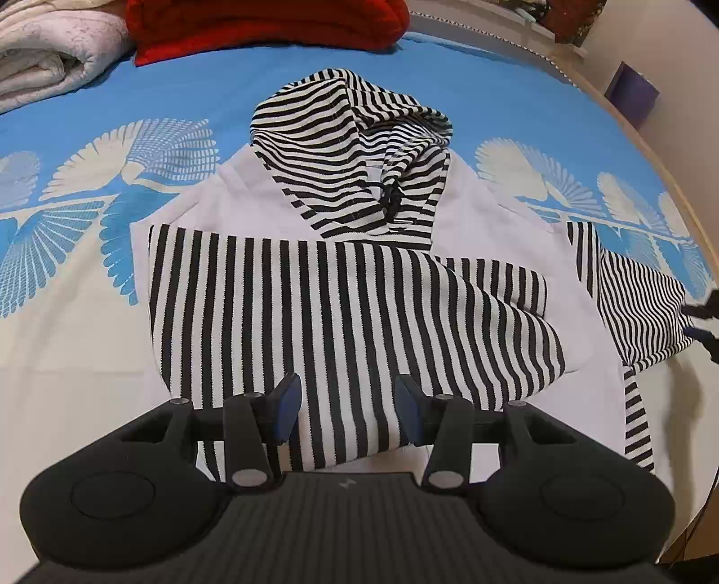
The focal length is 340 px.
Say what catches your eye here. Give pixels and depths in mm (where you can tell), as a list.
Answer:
- red garment (265,17)
- hoodie (449,234): 334 mm
- blue-and-cream bedspread (59,337)
- folded white blanket (49,49)

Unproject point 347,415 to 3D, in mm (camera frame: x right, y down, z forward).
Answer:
(-2, 81, 228)

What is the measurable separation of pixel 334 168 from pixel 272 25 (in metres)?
0.439

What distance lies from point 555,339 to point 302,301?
9.56 inches

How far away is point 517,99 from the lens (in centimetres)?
59.1

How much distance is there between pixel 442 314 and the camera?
27.7 centimetres

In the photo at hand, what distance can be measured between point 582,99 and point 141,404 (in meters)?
1.308

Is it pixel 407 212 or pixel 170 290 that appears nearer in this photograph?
pixel 170 290

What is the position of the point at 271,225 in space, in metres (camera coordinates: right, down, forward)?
(-0.073, -0.070, 0.301)

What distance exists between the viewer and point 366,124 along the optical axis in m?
0.386

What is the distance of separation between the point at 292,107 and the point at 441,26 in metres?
0.834

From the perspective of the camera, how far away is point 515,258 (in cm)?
33.1

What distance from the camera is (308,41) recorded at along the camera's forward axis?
52.8cm

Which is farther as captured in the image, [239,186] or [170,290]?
[239,186]

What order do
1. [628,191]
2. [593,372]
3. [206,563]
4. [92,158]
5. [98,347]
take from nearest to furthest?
[206,563]
[98,347]
[593,372]
[92,158]
[628,191]

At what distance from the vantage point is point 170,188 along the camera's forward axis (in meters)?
0.314

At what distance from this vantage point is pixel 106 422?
19.9 cm

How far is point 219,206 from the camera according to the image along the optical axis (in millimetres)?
299
